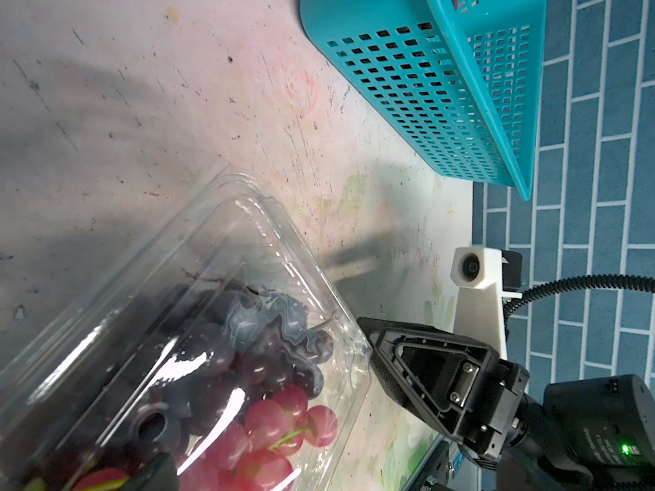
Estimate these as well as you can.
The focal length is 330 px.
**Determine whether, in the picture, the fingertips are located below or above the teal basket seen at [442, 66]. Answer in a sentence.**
In the picture, the fingertips are below the teal basket seen at [442, 66].

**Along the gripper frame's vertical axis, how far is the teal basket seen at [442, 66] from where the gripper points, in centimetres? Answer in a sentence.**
The gripper's vertical error to the teal basket seen at [442, 66], expressed in its own frame, is 10.3 centimeters up.

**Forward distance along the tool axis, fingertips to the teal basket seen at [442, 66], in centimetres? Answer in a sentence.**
Along the tool axis, the teal basket sits beyond the tool tip by 17.6 centimeters.

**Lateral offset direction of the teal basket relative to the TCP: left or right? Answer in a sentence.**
Relative to my fingers, the teal basket is on my right.

